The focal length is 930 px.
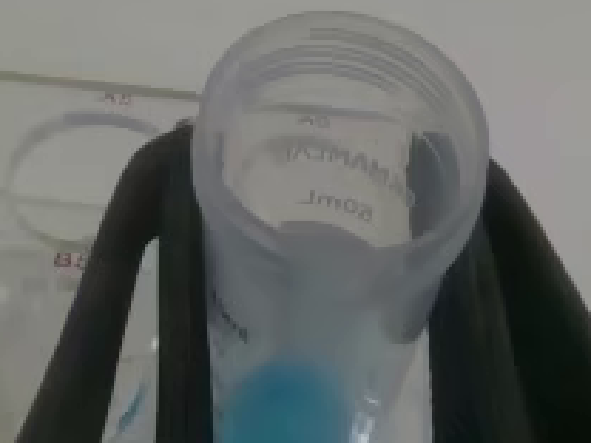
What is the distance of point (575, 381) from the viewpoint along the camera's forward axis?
9.0cm

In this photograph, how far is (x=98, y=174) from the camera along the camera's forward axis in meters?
0.25

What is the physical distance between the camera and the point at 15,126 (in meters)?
0.26

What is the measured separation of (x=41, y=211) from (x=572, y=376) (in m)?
0.17

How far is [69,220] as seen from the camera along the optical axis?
23.5 cm

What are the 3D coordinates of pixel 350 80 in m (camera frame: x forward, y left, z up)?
(0.119, -0.007, 0.018)

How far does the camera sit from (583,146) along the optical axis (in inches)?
10.80

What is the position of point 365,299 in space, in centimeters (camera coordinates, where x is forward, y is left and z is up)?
(10.6, -0.8, -0.9)

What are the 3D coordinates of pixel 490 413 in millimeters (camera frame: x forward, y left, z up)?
(87, -18, -18)

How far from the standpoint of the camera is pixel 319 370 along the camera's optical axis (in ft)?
0.38

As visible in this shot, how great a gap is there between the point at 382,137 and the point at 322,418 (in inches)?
1.54

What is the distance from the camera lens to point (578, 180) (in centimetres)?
26.5

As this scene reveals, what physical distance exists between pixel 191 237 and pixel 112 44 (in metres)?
0.19

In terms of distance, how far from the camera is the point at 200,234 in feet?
0.36

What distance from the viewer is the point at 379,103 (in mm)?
119

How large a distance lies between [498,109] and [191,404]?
0.693 feet

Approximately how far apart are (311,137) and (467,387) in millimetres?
44
